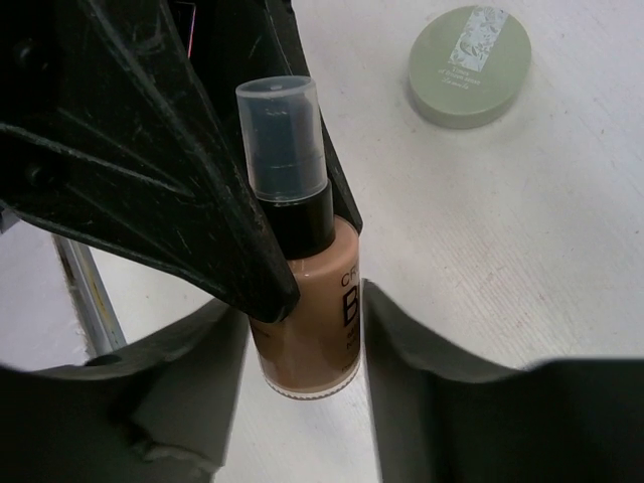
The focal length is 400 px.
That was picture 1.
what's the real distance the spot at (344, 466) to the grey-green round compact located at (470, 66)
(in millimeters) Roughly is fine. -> The distance is about 282 mm.
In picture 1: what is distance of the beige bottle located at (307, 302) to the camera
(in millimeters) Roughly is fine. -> I'd say 105 mm.
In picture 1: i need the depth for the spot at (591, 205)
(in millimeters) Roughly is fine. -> 248 mm, roughly.
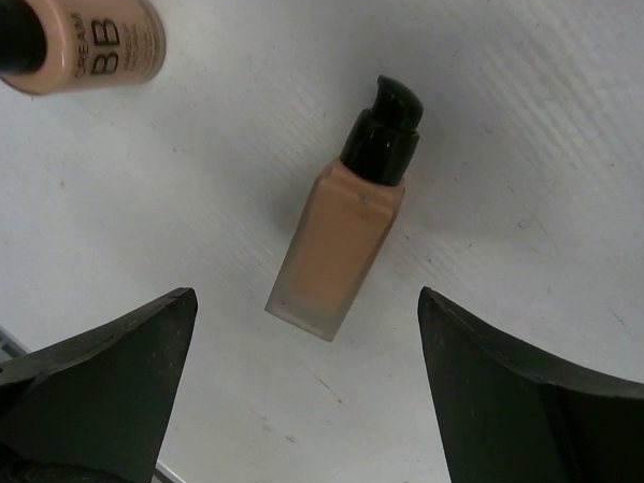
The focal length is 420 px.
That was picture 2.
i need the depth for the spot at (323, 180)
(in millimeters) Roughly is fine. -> It's 154 mm away.
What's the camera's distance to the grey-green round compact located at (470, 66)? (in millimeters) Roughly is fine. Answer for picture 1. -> Around 252 mm.
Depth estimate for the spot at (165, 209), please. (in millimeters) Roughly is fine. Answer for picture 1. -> I'd say 97 mm.
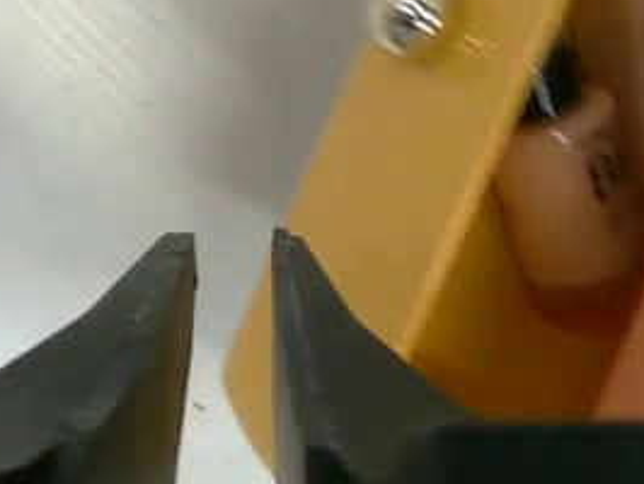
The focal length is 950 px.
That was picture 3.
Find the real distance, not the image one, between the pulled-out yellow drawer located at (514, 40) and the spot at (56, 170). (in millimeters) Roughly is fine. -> Estimated: 190 mm.
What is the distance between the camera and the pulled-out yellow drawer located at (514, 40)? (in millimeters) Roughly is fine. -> Roughly 198 mm from the viewpoint.
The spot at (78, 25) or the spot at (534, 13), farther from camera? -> The spot at (78, 25) is further.
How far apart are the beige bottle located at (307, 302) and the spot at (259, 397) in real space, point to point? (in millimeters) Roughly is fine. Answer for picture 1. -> roughly 220 mm
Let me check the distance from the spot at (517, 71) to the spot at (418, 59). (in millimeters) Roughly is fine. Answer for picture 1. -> Somewhere around 63 mm.
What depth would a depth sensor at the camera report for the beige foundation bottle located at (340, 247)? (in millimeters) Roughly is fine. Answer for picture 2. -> About 155 mm.
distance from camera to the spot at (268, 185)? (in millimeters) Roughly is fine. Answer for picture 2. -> Approximately 187 mm.
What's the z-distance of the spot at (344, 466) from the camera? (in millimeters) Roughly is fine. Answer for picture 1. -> It's 272 mm away.
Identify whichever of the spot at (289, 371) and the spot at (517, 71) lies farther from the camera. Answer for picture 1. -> My answer is the spot at (517, 71).
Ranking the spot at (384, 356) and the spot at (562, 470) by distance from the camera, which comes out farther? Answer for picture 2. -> Probably the spot at (384, 356).
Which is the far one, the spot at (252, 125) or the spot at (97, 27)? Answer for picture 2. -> Farther: the spot at (252, 125)
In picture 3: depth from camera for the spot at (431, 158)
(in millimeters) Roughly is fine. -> Roughly 208 mm.
